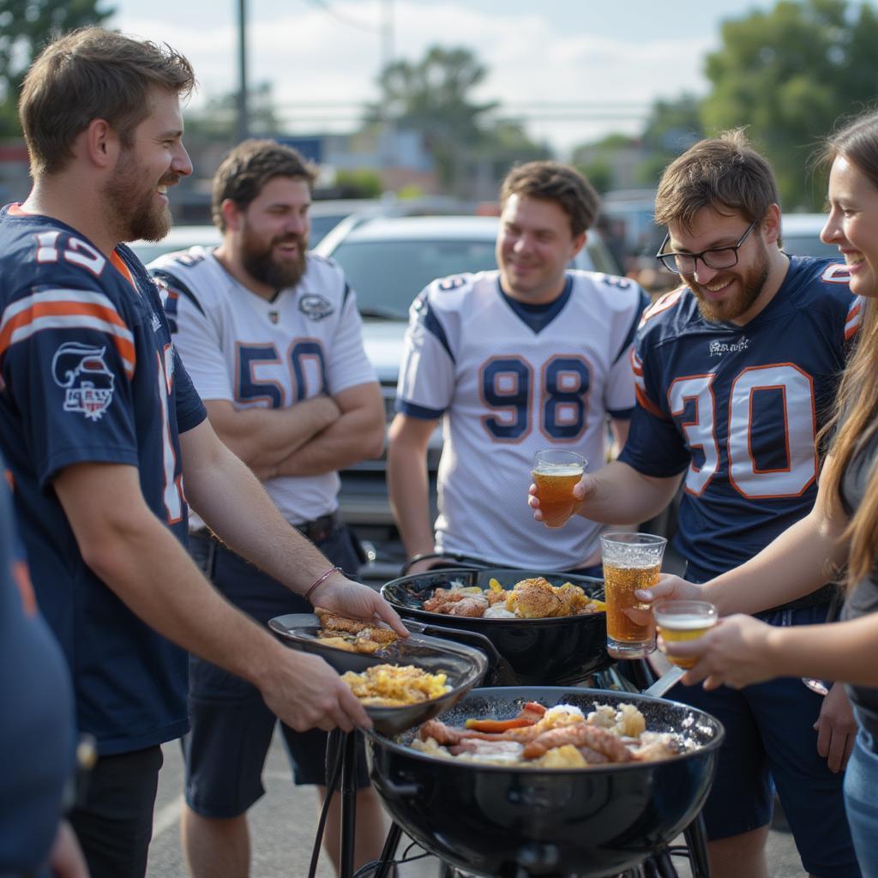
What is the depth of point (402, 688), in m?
2.480
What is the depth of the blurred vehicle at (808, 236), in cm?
718.4
